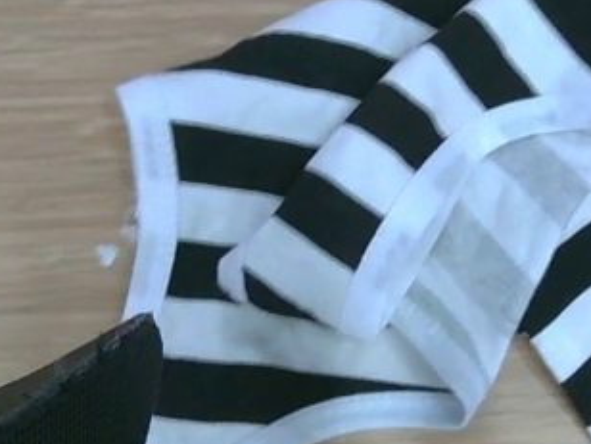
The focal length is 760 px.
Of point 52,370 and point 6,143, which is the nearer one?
point 52,370

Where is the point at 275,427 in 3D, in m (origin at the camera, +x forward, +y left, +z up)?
(0.254, 0.006, -0.069)

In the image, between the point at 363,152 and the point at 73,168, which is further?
the point at 73,168

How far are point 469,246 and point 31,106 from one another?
161mm

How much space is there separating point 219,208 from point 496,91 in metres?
0.103

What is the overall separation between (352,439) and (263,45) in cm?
13.9

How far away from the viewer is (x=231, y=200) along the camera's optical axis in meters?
0.270

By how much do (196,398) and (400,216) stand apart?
0.091 meters

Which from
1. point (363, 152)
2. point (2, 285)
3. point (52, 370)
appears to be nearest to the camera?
point (52, 370)

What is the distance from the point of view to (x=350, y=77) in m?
0.266

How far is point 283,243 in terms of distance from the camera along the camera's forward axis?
0.254 meters

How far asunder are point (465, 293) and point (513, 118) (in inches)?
2.43

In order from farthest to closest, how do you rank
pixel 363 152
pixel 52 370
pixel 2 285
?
pixel 2 285
pixel 363 152
pixel 52 370

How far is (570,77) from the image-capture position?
9.75 inches

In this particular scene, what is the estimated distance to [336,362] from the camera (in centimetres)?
25.9

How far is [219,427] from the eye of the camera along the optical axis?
0.255 m

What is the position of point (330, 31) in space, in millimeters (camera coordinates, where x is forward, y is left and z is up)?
(265, -13, 66)

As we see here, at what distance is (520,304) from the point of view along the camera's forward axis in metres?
0.253

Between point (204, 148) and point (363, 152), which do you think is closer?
point (363, 152)

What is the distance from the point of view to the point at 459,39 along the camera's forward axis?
0.830 feet

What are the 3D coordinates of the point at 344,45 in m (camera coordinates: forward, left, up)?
(0.265, -0.018, 0.061)

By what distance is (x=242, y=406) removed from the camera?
25.6 cm

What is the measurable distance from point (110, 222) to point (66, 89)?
0.167 ft
